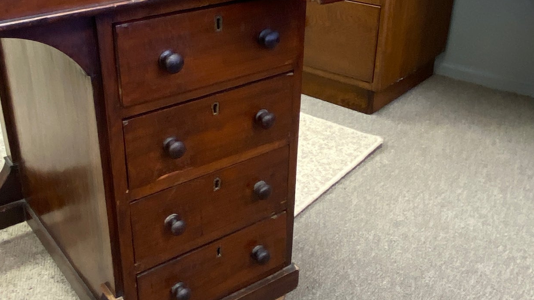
Looking at this photo, what's the depth of the wooden drawer front at (205, 47)?
approx. 4.3 feet
